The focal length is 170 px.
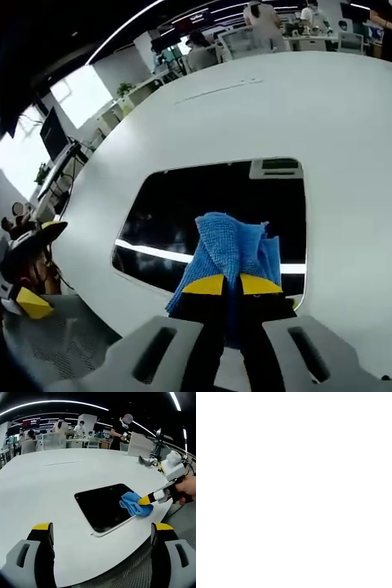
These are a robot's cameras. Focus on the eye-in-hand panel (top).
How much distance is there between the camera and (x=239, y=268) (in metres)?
0.102

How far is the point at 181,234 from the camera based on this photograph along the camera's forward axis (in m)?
0.180

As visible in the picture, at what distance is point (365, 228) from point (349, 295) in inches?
2.46

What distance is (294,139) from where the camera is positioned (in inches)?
7.57

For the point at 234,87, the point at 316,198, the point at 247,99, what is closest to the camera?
the point at 316,198

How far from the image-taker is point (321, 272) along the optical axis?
0.320 ft

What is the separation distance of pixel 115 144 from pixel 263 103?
509mm

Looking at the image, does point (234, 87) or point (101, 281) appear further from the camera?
point (234, 87)

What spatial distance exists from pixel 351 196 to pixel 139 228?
9.82 inches

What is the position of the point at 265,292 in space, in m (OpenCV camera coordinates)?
(0.036, 0.053, 0.077)

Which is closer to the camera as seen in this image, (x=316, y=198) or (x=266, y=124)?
(x=316, y=198)

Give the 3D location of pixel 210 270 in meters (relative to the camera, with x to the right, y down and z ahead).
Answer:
(0.008, 0.049, 0.106)

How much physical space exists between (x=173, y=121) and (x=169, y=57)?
11.774ft

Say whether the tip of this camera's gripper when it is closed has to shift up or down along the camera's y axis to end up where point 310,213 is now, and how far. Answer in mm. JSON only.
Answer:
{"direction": "up", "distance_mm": 42}

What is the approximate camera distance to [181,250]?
0.167 meters

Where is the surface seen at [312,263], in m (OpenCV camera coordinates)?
(0.089, 0.054, 0.104)

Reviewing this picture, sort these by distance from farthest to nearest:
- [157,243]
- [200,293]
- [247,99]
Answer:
[247,99], [157,243], [200,293]

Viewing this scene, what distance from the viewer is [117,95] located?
12.826ft

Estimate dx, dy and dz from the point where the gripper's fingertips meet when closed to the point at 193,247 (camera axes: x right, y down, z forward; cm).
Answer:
(-3.3, -0.7, 3.9)

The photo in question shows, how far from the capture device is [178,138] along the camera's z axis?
1.083ft

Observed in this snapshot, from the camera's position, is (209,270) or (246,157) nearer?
(209,270)

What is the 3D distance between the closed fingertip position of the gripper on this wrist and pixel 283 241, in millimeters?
45

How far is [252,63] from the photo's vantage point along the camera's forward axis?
22.59 inches

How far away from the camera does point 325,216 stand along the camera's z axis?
0.121 meters

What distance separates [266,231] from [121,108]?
416.3 centimetres

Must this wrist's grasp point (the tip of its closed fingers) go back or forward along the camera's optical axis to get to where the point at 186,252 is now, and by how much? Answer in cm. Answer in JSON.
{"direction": "forward", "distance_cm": 4.0}

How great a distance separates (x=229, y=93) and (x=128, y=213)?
1.241ft
